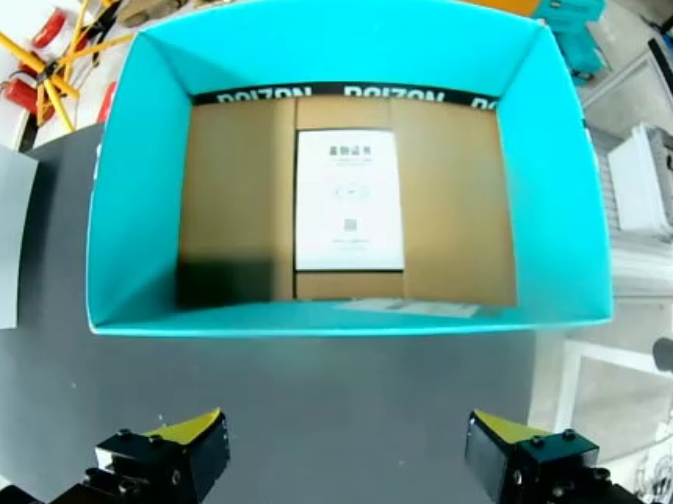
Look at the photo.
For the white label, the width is 113 millimeters.
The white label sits 349 millimeters from the camera.
